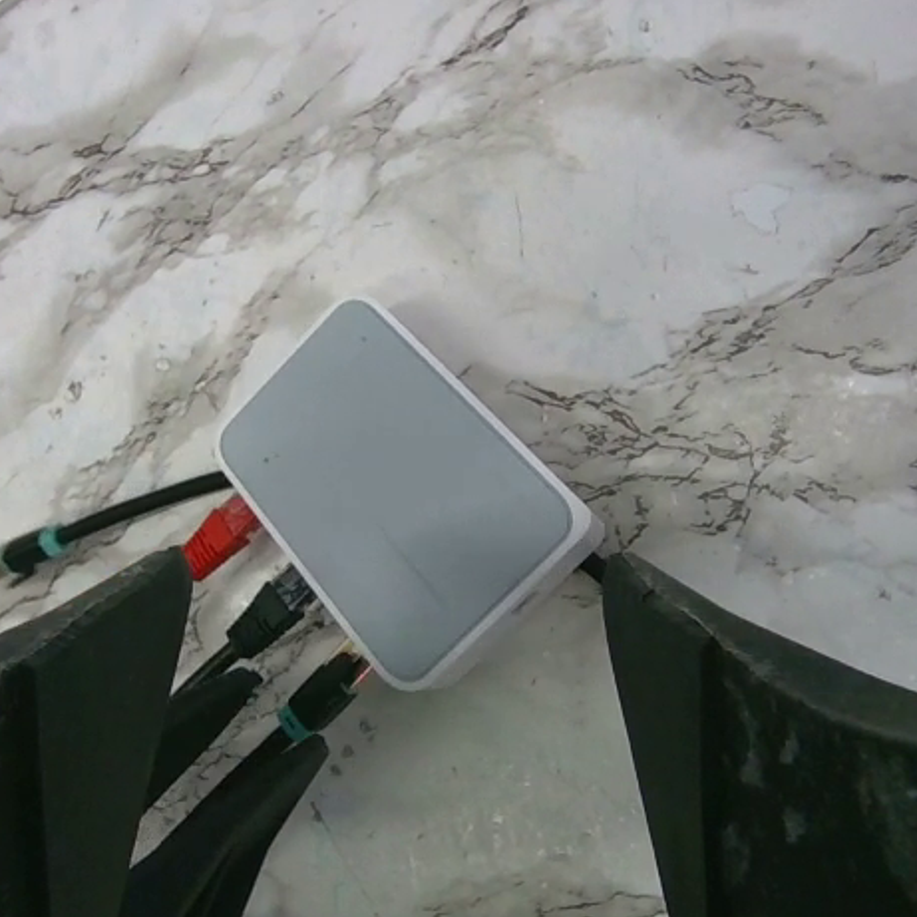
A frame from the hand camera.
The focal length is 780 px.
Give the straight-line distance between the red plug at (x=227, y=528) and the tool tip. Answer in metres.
Roughly 0.107 m.
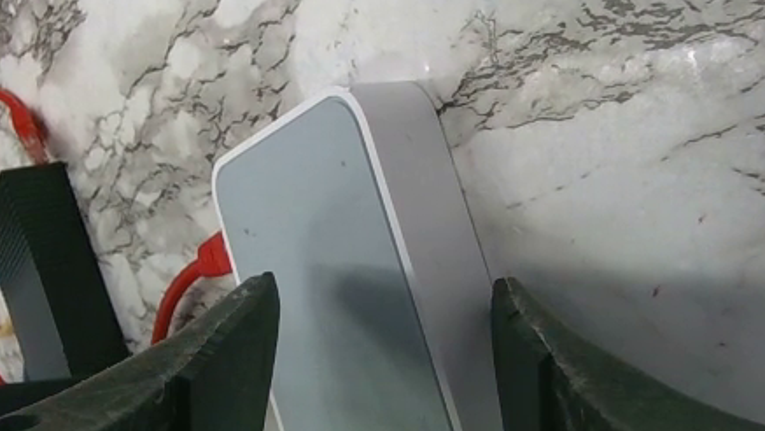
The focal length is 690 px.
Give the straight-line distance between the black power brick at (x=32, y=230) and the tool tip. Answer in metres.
Roughly 0.227 m.
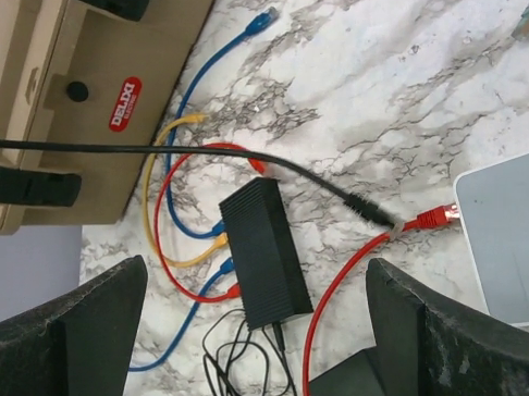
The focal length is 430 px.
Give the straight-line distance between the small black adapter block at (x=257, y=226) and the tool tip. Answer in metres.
Roughly 0.272 m.
